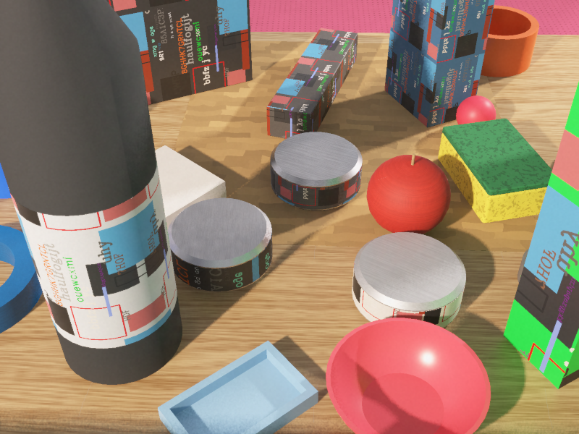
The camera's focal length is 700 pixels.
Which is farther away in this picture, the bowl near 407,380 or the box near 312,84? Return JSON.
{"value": "box"}
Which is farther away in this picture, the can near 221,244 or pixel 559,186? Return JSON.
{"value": "can near 221,244"}
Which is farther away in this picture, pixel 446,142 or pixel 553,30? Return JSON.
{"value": "pixel 553,30"}
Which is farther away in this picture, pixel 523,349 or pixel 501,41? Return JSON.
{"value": "pixel 501,41"}
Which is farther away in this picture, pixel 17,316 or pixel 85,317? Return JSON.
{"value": "pixel 17,316"}
